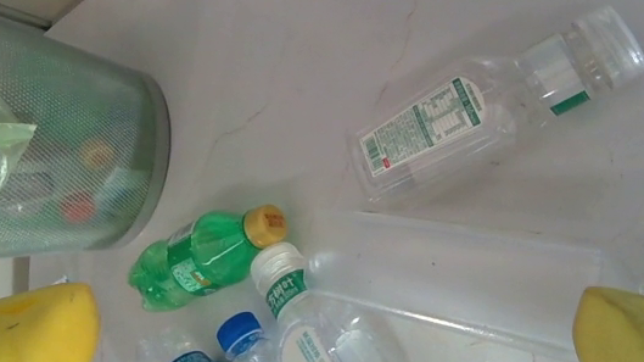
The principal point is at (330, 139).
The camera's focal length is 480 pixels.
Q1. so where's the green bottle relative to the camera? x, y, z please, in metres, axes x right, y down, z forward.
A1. (-0.092, 0.088, 0.363)

